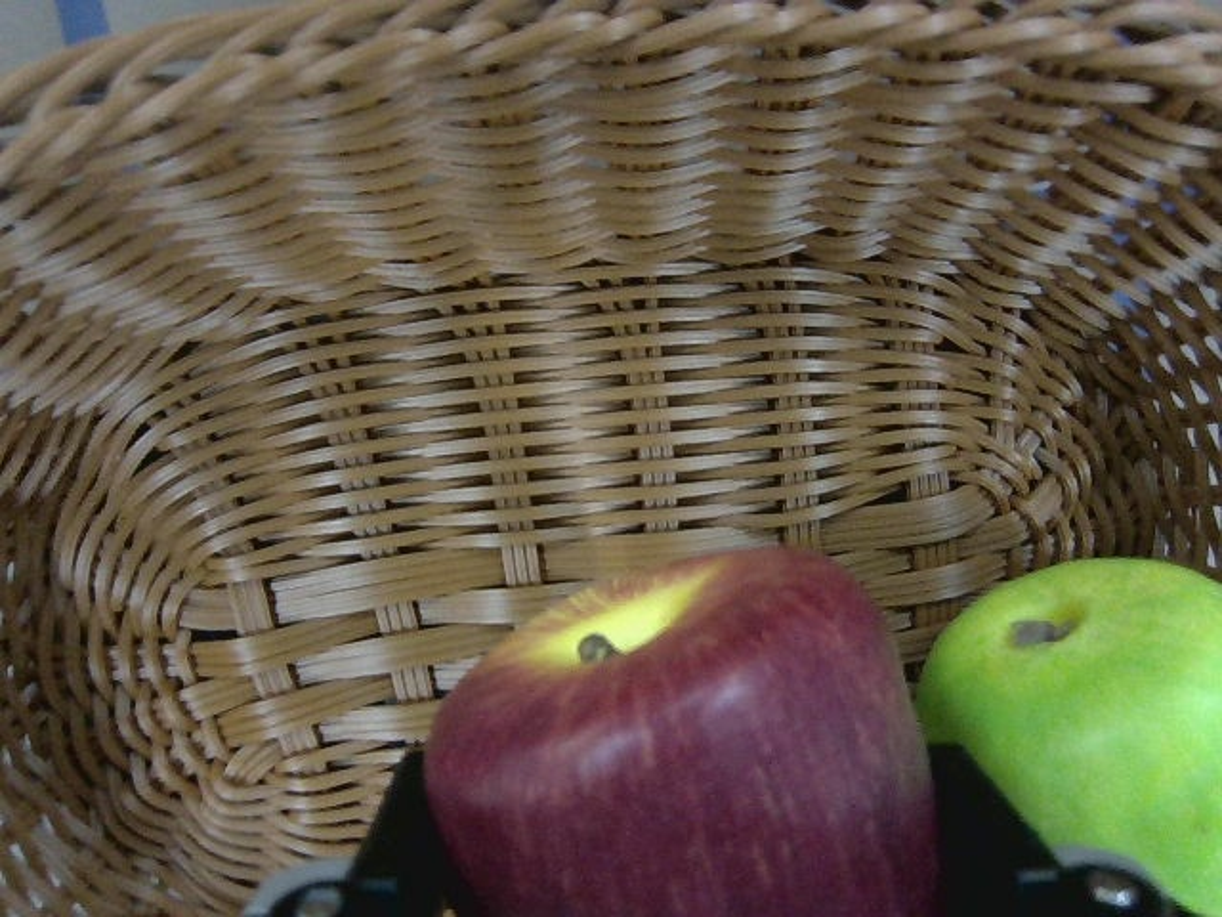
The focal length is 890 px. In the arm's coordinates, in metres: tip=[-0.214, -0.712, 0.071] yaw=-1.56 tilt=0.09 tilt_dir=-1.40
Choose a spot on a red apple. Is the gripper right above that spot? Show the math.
Red apple: pixel (671, 784)
Spot straight below the gripper: (680, 778)
Error right in the picture ≈ -0.008 m
Error up in the picture ≈ 0.019 m
Picture right, in the arm's axes = (cos(yaw), sin(yaw)) = (cos(-1.56), sin(-1.56)) = (0.011, -1.000)
Picture up, in the arm's axes = (-sin(yaw), cos(yaw)) = (1.000, 0.011)
Move = error right × picture right + error up × picture up = -0.008 × (0.011, -1.000) + 0.019 × (1.000, 0.011) = (0.019, 0.008) m
New position = tip + move = (-0.214, -0.712) + (0.019, 0.008) = (-0.195, -0.704) m
Distance to move = √(0.019² + 0.008²) = 0.021 m
Lined up (within 0.02 m)? 0.021 ≥ 0.02, so no
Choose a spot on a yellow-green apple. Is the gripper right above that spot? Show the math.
Yellow-green apple: pixel (1089, 709)
Spot straight below the gripper: (680, 778)
Error right in the picture ≈ 0.075 m
Error up in the picture ≈ 0.009 m
Picture right, in the arm's axes = (cos(yaw), sin(yaw)) = (cos(-1.56), sin(-1.56)) = (0.011, -1.000)
Picture up, in the arm's axes = (-sin(yaw), cos(yaw)) = (1.000, 0.011)
Move = error right × picture right + error up × picture up = 0.075 × (0.011, -1.000) + 0.009 × (1.000, 0.011) = (0.010, -0.075) m
New position = tip + move = (-0.214, -0.712) + (0.010, -0.075) = (-0.204, -0.787) m
Distance to move = √(0.010² + (-0.075)²) = 0.076 m
Lined up (within 0.02 m)? 0.076 ≥ 0.02, so no
